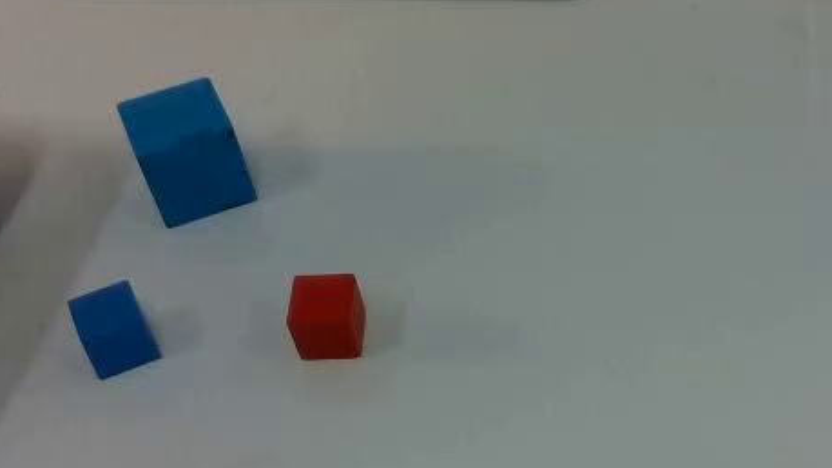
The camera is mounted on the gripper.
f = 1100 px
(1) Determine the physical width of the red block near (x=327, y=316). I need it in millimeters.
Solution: 39 mm
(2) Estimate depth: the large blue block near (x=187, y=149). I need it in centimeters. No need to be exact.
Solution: 56 cm
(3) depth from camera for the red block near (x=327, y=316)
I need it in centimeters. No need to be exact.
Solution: 51 cm
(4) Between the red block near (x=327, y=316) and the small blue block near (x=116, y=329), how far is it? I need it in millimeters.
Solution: 95 mm
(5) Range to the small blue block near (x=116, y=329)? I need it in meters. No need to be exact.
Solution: 0.51 m
